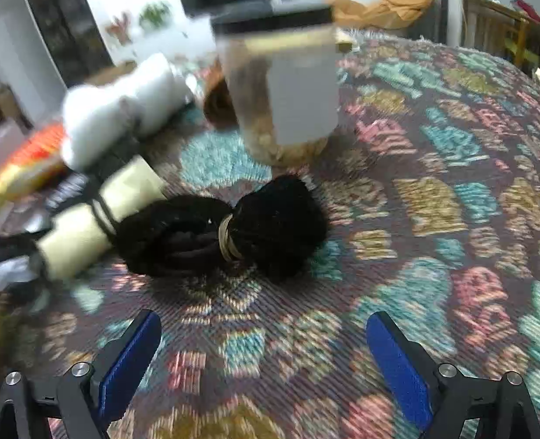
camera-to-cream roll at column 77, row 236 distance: 16 cm.
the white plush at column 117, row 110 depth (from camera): 20 cm.
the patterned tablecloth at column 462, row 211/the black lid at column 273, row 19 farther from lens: The patterned tablecloth.
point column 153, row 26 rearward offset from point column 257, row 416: 195 cm.
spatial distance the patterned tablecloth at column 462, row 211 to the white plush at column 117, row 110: 28 cm.
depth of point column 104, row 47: 213 cm.
